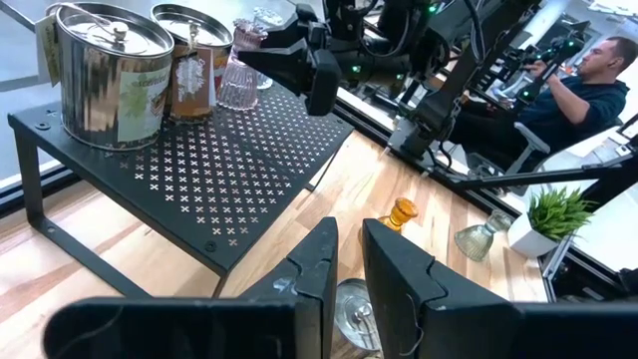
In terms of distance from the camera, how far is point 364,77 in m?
0.402

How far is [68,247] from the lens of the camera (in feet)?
1.097

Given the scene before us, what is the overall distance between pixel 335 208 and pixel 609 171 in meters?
0.560

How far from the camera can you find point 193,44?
10.91 inches

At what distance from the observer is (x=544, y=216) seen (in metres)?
0.655

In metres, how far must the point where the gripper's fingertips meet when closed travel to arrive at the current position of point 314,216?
0.423

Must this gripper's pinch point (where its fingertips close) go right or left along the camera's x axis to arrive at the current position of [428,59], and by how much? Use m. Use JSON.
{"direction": "right", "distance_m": 0.132}

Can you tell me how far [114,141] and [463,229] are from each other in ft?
2.148

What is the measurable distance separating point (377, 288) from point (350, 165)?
611 mm

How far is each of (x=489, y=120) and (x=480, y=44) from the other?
5.508 ft

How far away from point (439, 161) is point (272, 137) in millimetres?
576

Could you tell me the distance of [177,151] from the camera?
30.6 cm

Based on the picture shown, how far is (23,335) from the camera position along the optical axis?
0.895 ft

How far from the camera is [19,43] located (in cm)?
181.0

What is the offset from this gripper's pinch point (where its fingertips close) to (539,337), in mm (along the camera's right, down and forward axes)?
(15, -2, -74)

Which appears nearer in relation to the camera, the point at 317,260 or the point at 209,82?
the point at 317,260

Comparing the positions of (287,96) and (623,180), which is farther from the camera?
(623,180)

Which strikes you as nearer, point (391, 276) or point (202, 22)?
point (391, 276)

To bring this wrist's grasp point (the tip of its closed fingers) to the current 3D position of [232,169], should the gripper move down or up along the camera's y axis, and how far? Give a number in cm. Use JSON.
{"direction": "up", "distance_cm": 3.3}

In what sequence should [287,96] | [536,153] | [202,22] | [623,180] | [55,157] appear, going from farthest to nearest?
1. [536,153]
2. [623,180]
3. [287,96]
4. [202,22]
5. [55,157]

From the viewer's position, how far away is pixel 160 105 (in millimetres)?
278

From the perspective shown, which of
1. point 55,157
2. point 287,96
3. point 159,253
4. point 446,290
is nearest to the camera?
point 446,290

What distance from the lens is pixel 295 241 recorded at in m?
0.477

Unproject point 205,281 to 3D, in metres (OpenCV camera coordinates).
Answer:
(-0.135, 0.115, 0.377)

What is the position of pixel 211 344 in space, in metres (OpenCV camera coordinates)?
(-0.012, 0.018, 0.036)

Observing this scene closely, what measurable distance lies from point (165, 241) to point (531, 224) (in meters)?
0.695

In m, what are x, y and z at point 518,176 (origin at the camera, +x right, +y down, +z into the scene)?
(0.453, -0.016, 0.735)
